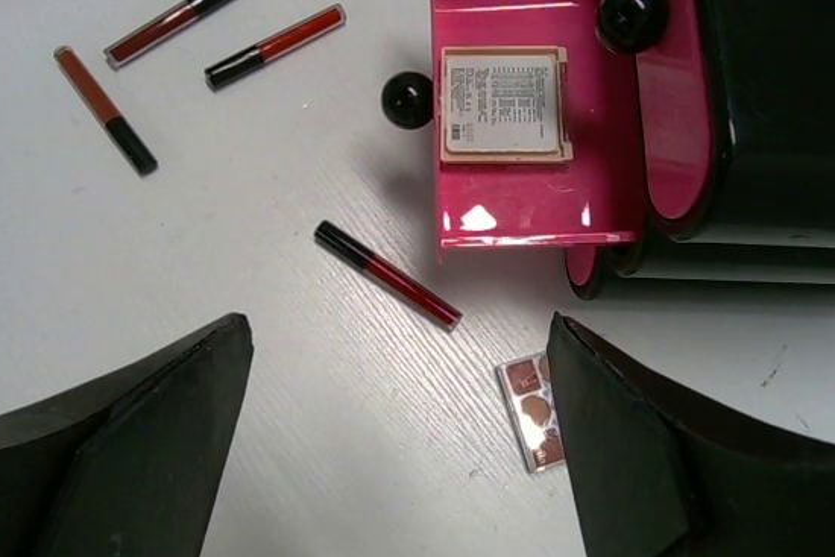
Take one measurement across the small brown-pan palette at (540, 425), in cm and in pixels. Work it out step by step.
Physical size ≈ 6.3 cm
Edges: (520, 360), (552, 464)
Size in pixels = √((552 - 520)² + (464 - 360)²) = 109 px
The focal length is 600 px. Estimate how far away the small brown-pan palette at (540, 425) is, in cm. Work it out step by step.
Depth = focal length × physical size / size in pixels = 600 × 6.3 / 109 = 34.7 cm
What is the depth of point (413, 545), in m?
0.332
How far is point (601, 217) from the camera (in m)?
0.309
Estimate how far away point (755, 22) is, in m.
0.220
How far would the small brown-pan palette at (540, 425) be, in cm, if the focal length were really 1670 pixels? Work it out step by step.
Depth = focal length × physical size / size in pixels = 1670 × 6.3 / 109 = 96.5 cm
